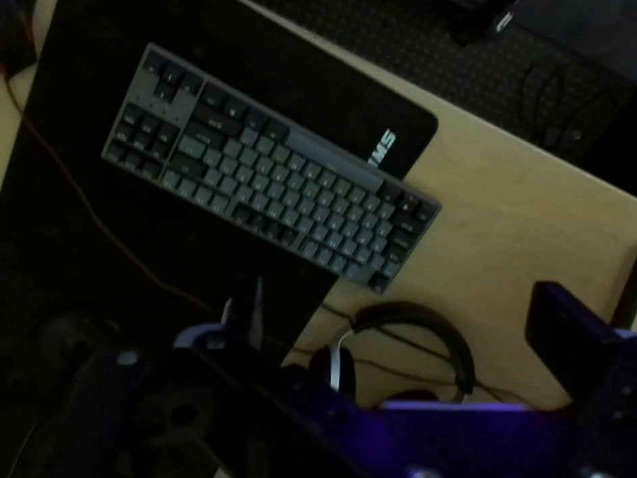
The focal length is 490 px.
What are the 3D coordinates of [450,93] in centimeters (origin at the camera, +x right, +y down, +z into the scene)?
(35.8, -39.6, 135.2)

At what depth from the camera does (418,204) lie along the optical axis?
0.561m

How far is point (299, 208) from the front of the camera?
0.552 metres

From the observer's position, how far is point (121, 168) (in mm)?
562

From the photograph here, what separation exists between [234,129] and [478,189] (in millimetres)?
288

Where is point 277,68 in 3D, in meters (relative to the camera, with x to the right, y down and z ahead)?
(-0.043, -0.180, 0.520)

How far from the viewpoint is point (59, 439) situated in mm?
83

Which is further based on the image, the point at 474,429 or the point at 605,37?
the point at 605,37

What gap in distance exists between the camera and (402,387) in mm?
706

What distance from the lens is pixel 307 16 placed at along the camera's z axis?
1269 mm

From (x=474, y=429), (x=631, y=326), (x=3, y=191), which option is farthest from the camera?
(x=631, y=326)

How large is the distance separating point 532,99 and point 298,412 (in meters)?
1.455

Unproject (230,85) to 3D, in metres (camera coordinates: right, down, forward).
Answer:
(-0.094, -0.164, 0.526)

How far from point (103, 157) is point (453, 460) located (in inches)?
20.71

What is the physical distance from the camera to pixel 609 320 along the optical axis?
25.81 inches

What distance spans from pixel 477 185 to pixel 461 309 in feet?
0.555

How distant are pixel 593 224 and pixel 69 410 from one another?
0.635 meters

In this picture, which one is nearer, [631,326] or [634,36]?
[631,326]

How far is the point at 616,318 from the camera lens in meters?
0.640

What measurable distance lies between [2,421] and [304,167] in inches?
23.47

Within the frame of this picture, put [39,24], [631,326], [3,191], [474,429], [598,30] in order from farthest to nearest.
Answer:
[598,30], [631,326], [3,191], [39,24], [474,429]

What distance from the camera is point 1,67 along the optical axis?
0.496 m
